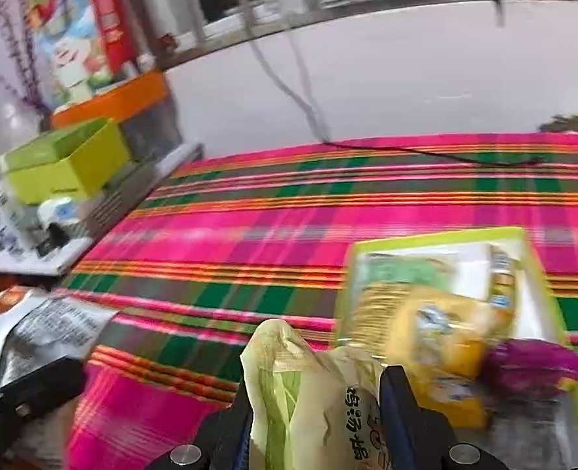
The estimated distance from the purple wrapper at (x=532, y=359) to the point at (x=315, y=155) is 20 inches.
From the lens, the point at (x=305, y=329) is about 13 inches away.
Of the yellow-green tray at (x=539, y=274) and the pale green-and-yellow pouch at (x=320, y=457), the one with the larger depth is the yellow-green tray.
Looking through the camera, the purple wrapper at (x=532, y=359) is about 7 inches away.
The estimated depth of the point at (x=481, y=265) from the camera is 12 inches.
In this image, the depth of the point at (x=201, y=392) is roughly 12 inches.
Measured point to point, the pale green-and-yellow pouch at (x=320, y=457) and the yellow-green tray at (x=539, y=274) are 10 inches apart.
